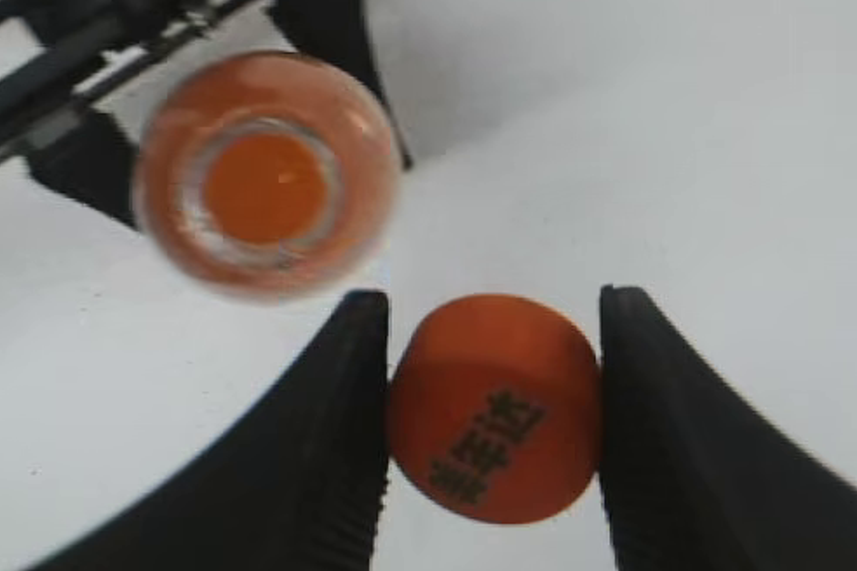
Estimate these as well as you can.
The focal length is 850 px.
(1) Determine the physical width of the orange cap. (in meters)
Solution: 0.027 meters
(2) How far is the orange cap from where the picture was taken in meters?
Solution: 0.105 meters
